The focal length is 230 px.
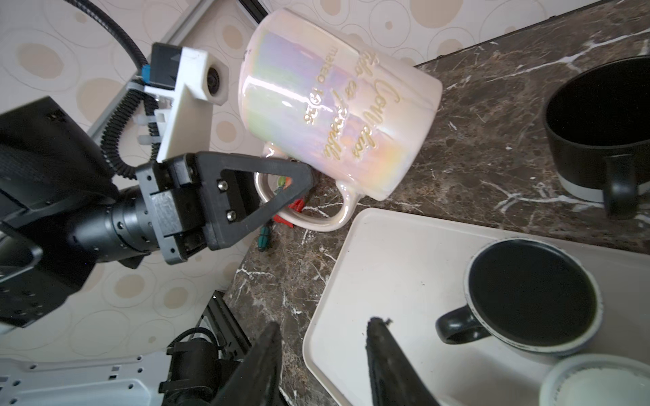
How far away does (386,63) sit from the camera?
0.435ft

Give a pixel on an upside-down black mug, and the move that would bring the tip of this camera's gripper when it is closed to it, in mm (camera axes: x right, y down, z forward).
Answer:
(531, 302), offset (153, 20, 73)

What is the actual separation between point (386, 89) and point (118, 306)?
2.485 feet

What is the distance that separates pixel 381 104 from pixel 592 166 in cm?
21.3

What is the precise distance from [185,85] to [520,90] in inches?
17.99

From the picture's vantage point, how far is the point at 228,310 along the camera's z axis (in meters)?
0.598

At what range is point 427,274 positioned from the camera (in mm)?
314

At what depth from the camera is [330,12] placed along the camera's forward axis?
593 millimetres

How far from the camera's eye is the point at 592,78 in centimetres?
21.1

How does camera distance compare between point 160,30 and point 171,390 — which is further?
point 160,30

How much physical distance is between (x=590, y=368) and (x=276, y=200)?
22.9 cm

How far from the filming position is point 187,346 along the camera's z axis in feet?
1.237

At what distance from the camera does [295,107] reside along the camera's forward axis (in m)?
0.135

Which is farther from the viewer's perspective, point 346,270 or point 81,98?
point 81,98

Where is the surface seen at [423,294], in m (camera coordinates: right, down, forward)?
(0.133, 0.118, 0.306)

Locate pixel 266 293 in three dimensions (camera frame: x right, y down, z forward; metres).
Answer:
(-0.135, 0.201, 0.530)

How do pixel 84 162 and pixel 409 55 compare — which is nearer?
pixel 84 162

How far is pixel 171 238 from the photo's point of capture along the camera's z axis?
146mm
